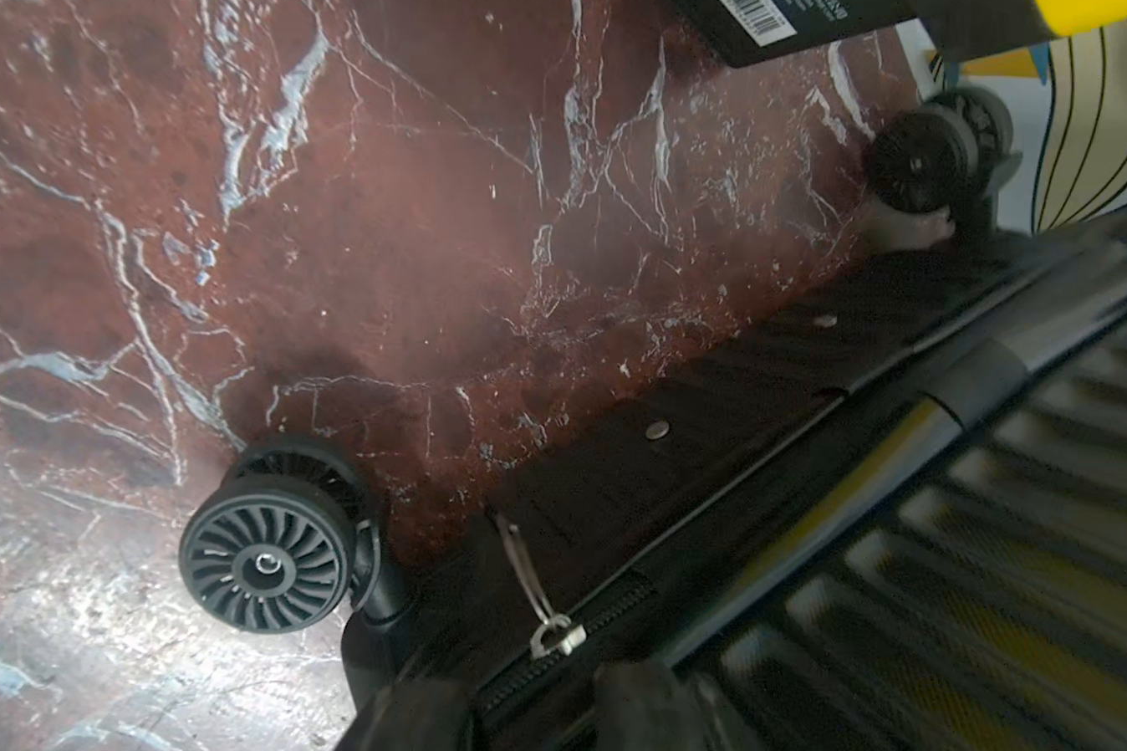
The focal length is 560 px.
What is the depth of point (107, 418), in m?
0.190
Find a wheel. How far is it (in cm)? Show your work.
Position in the image: (267, 541)
Edges: (180, 542), (352, 564)
Size in pixels = √((352 − 180)² + (564 − 542)²) = 173 px
Actual size ≈ 5.1 cm
Depth = focal length × actual size / size in pixels = 560 × 5.1 / 173 = 16.5 cm
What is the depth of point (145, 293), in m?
0.188
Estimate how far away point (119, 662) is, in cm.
20.7
